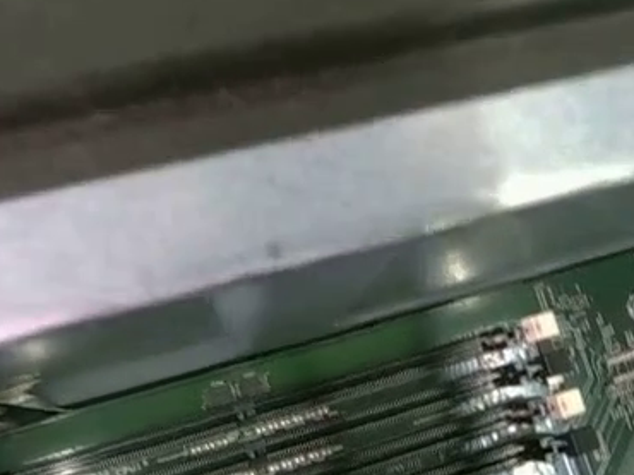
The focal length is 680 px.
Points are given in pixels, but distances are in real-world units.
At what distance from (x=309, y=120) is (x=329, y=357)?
15.2cm

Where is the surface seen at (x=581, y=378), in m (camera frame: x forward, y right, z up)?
(0.190, 0.076, -0.040)

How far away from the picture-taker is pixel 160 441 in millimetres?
173

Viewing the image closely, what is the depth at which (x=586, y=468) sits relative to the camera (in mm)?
183

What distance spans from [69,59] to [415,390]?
16.0cm

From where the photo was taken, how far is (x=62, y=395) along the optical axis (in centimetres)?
17.0

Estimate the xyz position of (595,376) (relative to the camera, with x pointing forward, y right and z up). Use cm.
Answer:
(19.0, 8.0, -4.0)

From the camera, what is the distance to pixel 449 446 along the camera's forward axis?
0.179 meters

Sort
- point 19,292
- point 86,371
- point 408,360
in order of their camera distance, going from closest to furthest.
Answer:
point 19,292, point 86,371, point 408,360

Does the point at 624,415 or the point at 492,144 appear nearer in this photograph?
the point at 492,144

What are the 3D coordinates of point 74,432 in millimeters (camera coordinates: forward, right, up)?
(171, -62, -50)

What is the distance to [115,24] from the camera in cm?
3.5

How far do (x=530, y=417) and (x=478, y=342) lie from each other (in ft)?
0.080

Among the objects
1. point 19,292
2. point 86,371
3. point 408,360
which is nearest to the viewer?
point 19,292

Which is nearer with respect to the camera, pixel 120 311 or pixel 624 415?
pixel 120 311

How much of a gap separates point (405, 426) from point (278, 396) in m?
0.035

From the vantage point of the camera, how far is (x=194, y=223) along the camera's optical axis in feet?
0.112

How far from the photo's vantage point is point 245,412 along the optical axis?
177mm

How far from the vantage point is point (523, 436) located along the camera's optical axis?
180 mm

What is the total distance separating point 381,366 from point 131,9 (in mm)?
156

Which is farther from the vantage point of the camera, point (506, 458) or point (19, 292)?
point (506, 458)

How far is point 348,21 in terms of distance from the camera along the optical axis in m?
0.037
